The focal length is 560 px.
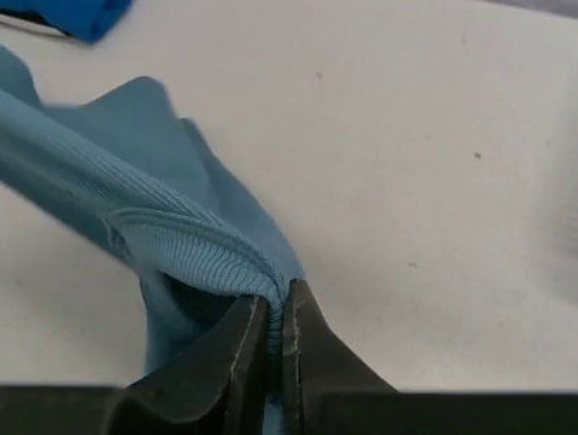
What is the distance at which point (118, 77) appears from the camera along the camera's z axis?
0.709m

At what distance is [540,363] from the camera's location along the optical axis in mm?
468

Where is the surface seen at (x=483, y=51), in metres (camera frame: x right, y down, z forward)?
(0.223, -0.189, 0.633)

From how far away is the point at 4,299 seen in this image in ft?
1.920

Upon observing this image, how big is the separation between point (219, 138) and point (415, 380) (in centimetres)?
33.8

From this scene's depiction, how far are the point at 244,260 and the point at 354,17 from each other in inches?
23.93

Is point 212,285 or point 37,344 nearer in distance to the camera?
point 212,285

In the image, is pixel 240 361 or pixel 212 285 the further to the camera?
pixel 212 285

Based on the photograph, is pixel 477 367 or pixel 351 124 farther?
pixel 351 124

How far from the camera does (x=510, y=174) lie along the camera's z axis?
1.826 ft

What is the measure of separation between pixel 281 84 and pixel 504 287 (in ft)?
1.115

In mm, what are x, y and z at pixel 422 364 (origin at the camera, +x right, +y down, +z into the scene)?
(118, 130, 485)

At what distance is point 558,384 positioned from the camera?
1.501 ft

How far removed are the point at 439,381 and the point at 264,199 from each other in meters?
0.252

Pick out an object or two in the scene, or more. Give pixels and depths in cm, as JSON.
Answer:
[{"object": "ribbed hem", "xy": [203, 252], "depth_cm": 15.3}]

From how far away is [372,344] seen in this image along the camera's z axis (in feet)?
1.640

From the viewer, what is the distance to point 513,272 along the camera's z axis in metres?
0.509

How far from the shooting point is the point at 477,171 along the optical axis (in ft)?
1.849
